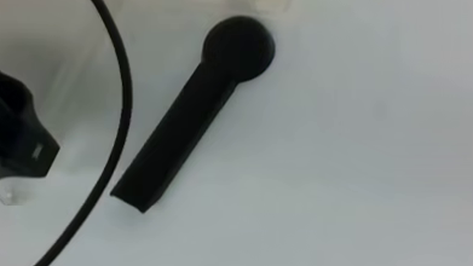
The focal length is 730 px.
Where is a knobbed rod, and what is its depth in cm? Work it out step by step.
Pixel: (192, 114)
Endpoints: (117, 196), (260, 23)
Apparent size = √((260 − 117)² + (196 − 23)²) = 224 px
Physical size ≈ 13.7 cm
Distance from the camera = focal length × physical size / apparent size = 730 × 13.7 / 224 = 44.6 cm
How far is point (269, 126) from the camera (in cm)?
42.7
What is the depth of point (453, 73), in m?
0.416
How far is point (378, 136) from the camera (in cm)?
41.1
